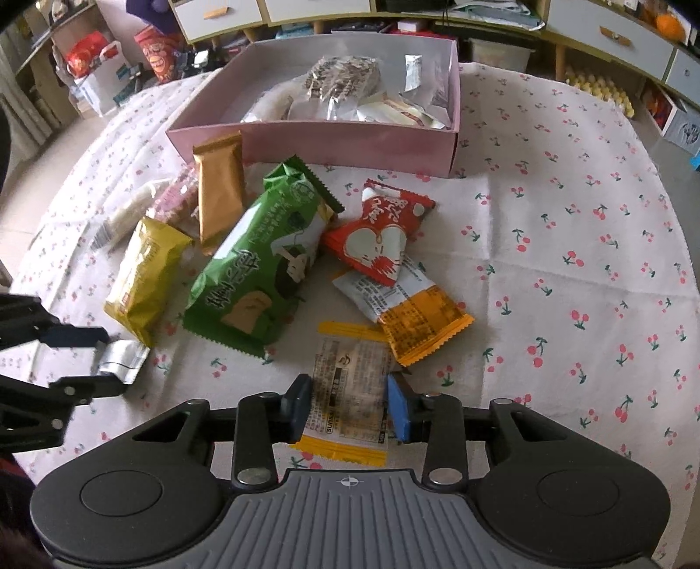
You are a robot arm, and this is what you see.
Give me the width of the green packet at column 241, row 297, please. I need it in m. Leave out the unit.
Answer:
0.049
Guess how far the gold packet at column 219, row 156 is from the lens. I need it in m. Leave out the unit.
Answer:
0.216
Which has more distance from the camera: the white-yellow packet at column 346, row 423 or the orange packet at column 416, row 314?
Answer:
orange packet
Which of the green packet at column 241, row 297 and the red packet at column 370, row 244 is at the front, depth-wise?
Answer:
green packet
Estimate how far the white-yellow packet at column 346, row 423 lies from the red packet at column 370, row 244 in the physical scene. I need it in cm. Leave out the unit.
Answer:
10.1
